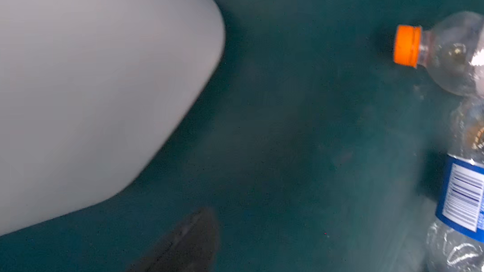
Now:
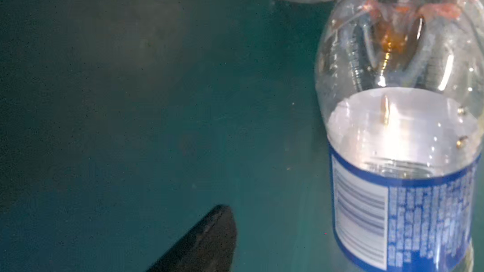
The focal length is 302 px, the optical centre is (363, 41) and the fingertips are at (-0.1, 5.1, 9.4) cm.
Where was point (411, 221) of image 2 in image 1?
out of view
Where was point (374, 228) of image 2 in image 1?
[472, 201]
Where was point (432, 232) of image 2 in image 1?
out of view
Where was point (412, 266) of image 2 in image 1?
out of view
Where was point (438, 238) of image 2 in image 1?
out of view
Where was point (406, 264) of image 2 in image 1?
out of view
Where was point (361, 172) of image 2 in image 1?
[470, 166]
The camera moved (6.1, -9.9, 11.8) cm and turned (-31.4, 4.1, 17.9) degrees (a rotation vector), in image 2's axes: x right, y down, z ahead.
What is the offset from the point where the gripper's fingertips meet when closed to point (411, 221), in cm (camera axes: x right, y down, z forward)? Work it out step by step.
Same point in image 1: out of view, so can't triangulate
Estimated depth ≈ 9.4 cm
Right of the camera ≈ 1.5 cm
Down from the camera ≈ 5.2 cm
From the fingertips = (right, down, depth) − fingertips = (1.5, 5.2, 9.4) − (-0.1, 5.1, 9.4) = (1.6, 0.1, 0.0) cm
Would closing now pinch that exact spot? yes
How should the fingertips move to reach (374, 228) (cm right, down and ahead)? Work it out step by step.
Same point in image 1: (472, 201)
Lens distortion: small
Without the rotation = (472, 201) rotated by (31.4, -4.1, -17.9) degrees = (454, -9)
Shift in y = -9 − 228 = -237 px
Pixels from centre = -9 − 41 = -50 px
Depth = (focal length × move down − pixels from centre × move ahead) / shift = (302 × (-9.9) − (-50) × 11.8) / (-237) = (-2989.8 − (-590)) / (-237) = -2399.8 / (-237) = 10.1 cm
Right of the camera ≈ 0.4 cm
Down from the camera ≈ 5.8 cm
From the fingertips = (right, down, depth) − fingertips = (0.4, 5.8, 10.1) − (-0.1, 5.1, 9.4) = (0.5, 0.7, 0.7) cm
Would closing now pinch that exact spot? yes
